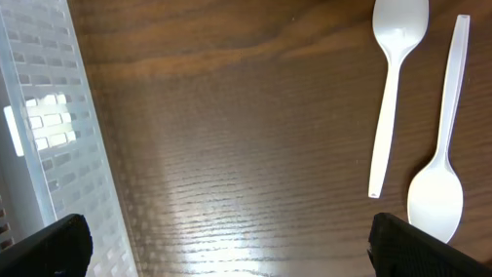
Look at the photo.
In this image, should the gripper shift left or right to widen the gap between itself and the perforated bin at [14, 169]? right
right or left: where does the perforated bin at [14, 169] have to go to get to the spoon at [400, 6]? right
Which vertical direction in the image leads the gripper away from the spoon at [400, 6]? down
